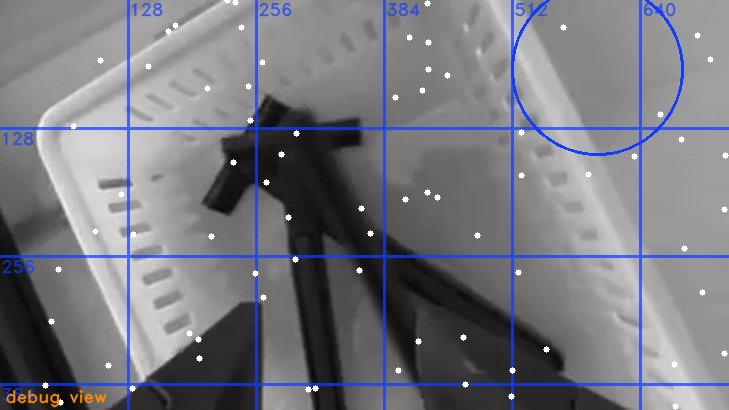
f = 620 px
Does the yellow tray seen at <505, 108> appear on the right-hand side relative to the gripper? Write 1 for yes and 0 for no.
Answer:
1
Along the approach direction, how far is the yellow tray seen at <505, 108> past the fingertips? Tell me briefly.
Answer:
The axial distance from the jaws to the yellow tray seen at <505, 108> is 6.1 cm.
